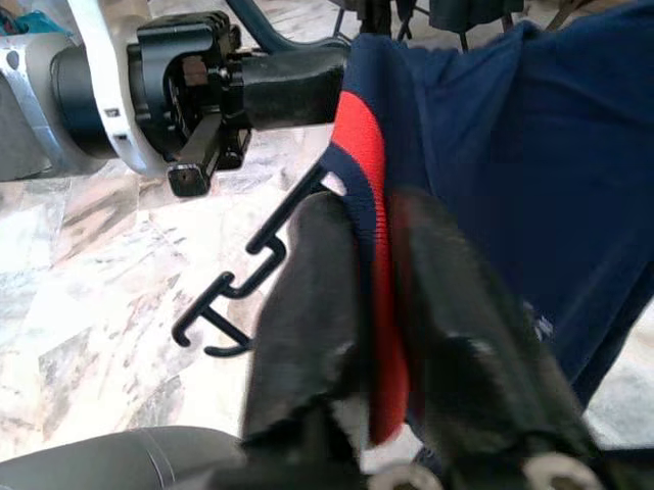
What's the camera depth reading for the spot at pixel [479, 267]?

About 2.5 inches from the camera.

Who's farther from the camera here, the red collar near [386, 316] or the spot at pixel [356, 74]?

the spot at pixel [356, 74]

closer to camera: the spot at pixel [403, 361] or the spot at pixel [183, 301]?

the spot at pixel [403, 361]

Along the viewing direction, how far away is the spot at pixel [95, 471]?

Roughly 11.4 inches.

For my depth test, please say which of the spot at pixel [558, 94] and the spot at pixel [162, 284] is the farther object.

Farther: the spot at pixel [162, 284]

